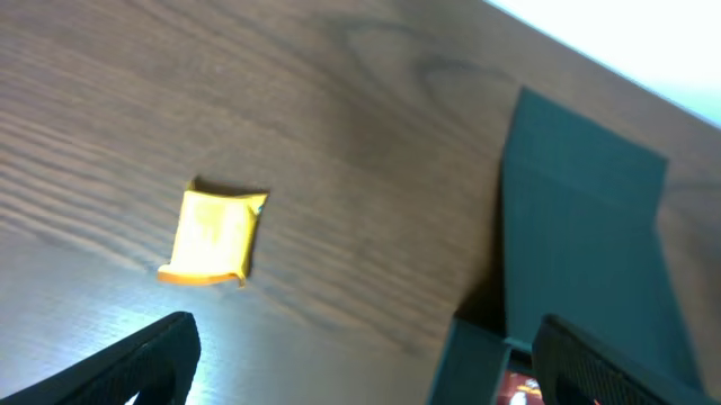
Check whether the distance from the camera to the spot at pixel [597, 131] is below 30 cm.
no
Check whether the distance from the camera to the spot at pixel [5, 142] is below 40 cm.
yes
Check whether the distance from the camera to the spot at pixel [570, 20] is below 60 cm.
yes
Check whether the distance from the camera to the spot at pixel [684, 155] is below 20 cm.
no
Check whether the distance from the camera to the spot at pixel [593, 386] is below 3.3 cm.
no
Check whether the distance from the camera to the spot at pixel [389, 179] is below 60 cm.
yes
